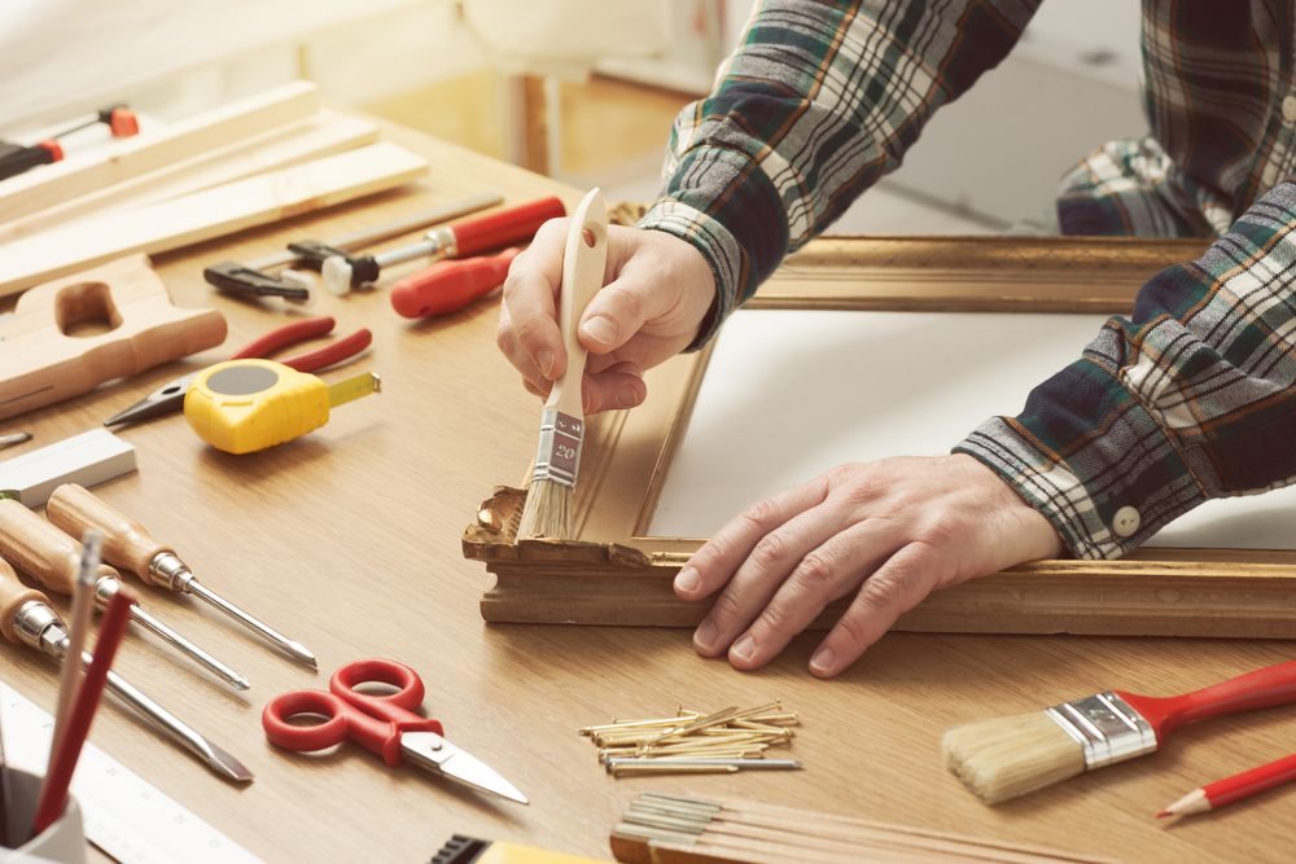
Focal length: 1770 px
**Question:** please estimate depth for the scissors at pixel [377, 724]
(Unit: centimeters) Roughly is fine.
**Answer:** It's roughly 82 cm from the lens.

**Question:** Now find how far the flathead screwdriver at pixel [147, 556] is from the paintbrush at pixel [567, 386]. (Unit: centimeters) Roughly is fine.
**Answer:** 23 cm

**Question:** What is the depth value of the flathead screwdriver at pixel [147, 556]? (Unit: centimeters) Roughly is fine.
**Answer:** It's roughly 91 cm from the lens.

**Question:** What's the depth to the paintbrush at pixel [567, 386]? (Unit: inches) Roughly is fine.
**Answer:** Looks like 38 in.

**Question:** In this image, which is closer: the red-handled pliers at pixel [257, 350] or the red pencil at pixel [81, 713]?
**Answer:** Going with the red pencil.

